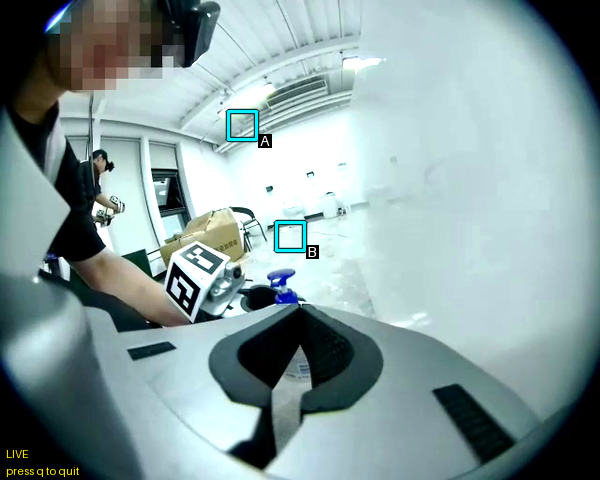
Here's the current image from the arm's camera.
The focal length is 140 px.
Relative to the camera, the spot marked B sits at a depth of 7.0 ft.
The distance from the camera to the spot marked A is 9.8 ft.
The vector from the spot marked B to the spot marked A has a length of 10.9 ft.
